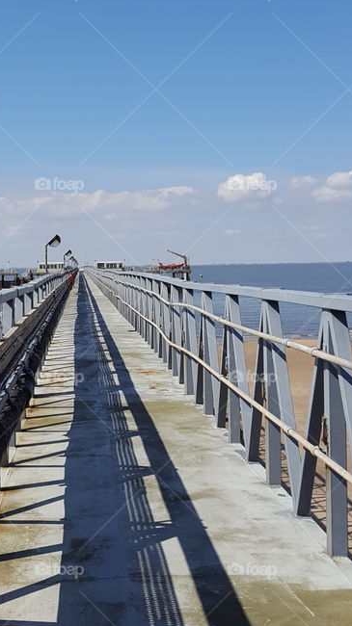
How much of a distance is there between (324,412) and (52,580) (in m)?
1.72

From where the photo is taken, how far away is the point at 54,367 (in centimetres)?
1146

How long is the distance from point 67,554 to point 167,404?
4.41 metres

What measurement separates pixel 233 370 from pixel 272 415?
172cm

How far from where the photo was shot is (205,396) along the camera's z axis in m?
7.86

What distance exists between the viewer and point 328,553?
13.4 feet

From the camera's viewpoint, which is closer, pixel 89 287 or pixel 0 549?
pixel 0 549

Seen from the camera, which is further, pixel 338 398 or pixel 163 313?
pixel 163 313

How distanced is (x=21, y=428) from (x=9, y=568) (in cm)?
348

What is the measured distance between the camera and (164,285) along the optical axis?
1226 centimetres

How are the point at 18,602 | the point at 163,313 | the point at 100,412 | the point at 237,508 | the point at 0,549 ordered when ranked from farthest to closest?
the point at 163,313 > the point at 100,412 > the point at 237,508 > the point at 0,549 > the point at 18,602

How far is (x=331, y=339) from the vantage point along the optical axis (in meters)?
3.91

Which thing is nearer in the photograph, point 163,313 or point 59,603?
point 59,603

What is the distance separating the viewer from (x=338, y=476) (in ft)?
12.7

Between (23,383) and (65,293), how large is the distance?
19400 millimetres

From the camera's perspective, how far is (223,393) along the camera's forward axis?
7.45m

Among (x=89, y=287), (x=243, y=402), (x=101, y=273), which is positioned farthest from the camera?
(x=89, y=287)

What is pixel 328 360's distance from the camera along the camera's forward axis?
3.85m

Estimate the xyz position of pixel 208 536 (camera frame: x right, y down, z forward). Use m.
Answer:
(0.18, 1.28, 4.26)

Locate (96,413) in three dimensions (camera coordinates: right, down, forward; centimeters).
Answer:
(-82, 105, 769)

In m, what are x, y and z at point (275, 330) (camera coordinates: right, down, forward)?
(0.65, 0.12, 4.99)

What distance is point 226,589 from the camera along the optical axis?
357 centimetres

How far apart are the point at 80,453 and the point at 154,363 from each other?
633 centimetres
